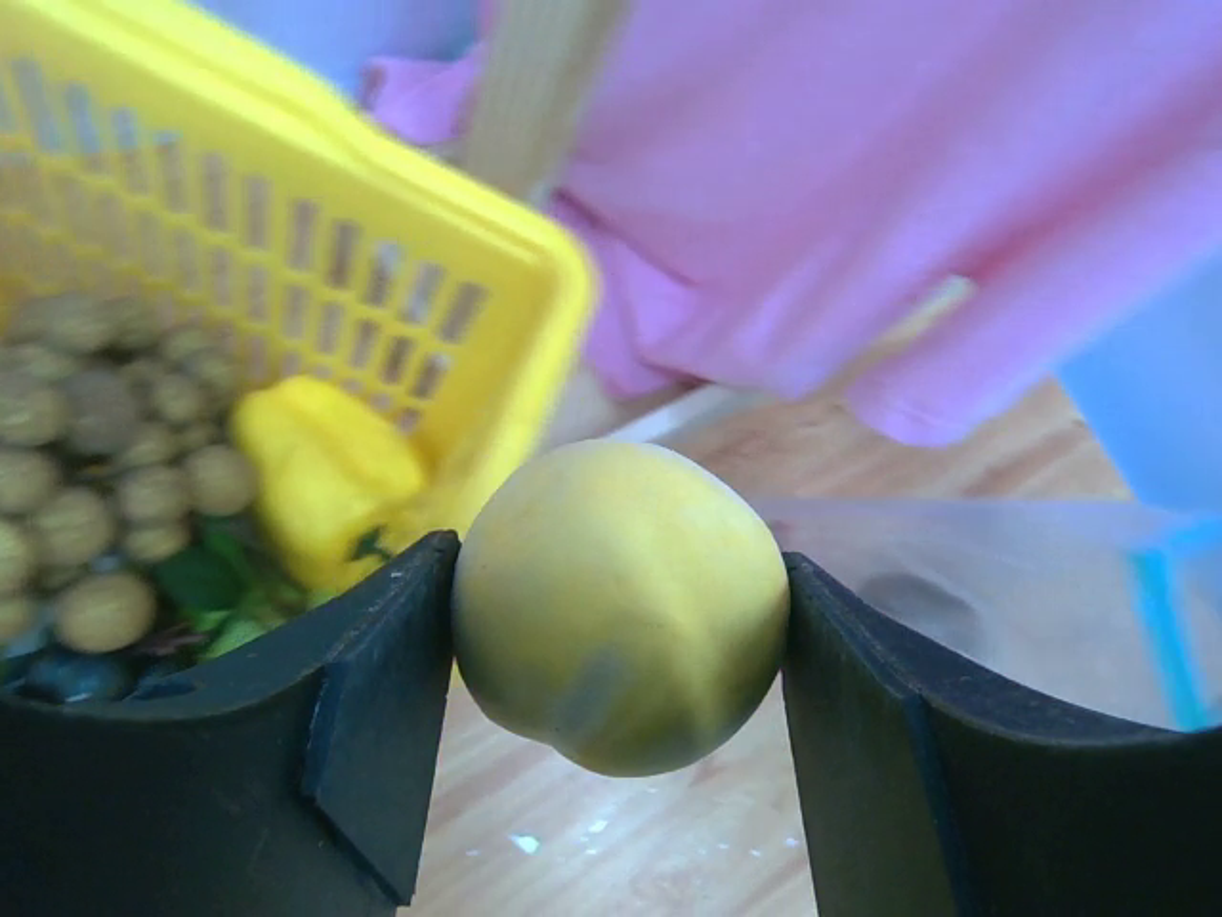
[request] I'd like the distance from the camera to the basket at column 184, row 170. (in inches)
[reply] 10.2 in
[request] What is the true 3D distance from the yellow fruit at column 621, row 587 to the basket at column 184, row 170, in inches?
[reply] 9.7 in
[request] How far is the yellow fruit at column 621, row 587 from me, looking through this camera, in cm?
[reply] 10.8 cm
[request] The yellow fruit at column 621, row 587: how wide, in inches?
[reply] 2.2 in
